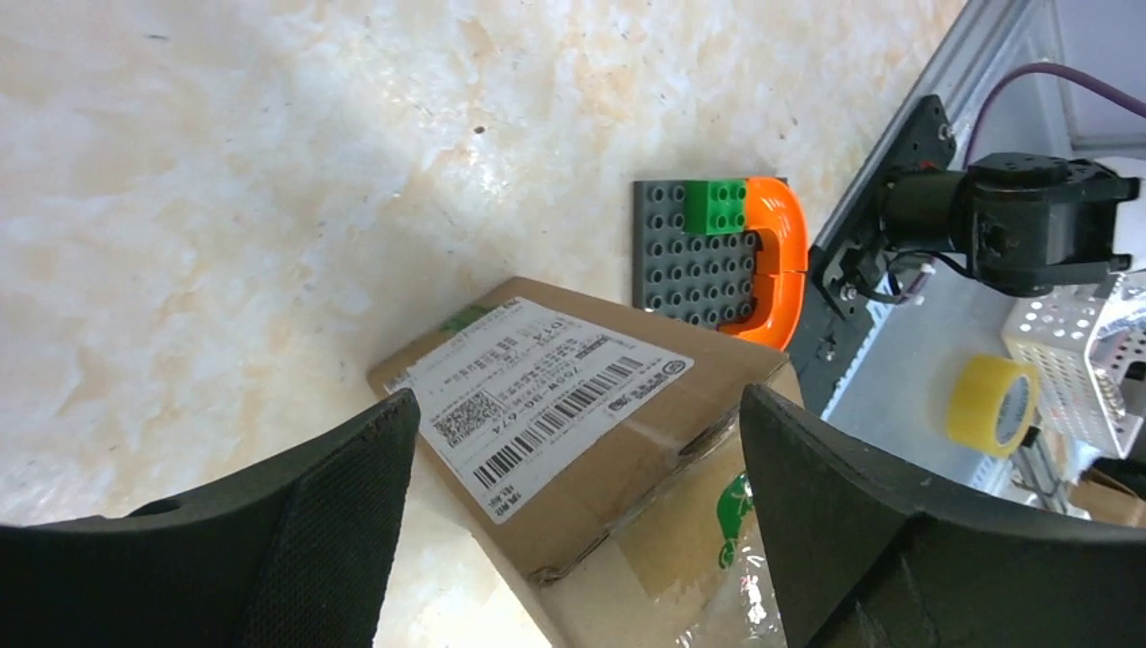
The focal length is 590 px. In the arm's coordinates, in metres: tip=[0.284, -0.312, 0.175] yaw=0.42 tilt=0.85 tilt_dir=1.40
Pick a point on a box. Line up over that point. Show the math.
Box: pixel (579, 390)
Spot straight below the gripper: (404, 309)
Offset right in the image: about 0.023 m
Offset up in the image: about -0.012 m
Image right, in the arm's axes = (cos(yaw), sin(yaw)) = (cos(0.42), sin(0.42)) = (0.913, 0.408)
Image up, in the arm's axes = (-sin(yaw), cos(yaw)) = (-0.408, 0.913)
Move = offset right * image right + offset up * image up = 0.023 * (0.913, 0.408) + (-0.012) * (-0.408, 0.913) = (0.026, -0.002) m
Target = tip + move = (0.284, -0.312) + (0.026, -0.002) = (0.310, -0.314) m
Distance to move = sqrt(0.026^2 + (-0.002)^2) = 0.026 m
Lined up before moving (within 0.02 m)? 0.026 >= 0.02, so no
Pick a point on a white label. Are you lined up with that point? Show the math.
White label: pixel (531, 384)
Spot straight below the gripper: (404, 309)
Offset right in the image: about 0.017 m
Offset up in the image: about -0.014 m
Image right, in the arm's axes = (cos(yaw), sin(yaw)) = (cos(0.42), sin(0.42)) = (0.913, 0.408)
Image up, in the arm's axes = (-sin(yaw), cos(yaw)) = (-0.408, 0.913)
Move = offset right * image right + offset up * image up = 0.017 * (0.913, 0.408) + (-0.014) * (-0.408, 0.913) = (0.021, -0.006) m
Target = tip + move = (0.284, -0.312) + (0.021, -0.006) = (0.305, -0.318) m
Distance to move = sqrt(0.021^2 + (-0.006)^2) = 0.022 m
Lined up (within 0.02 m)? 0.022 >= 0.02, so no
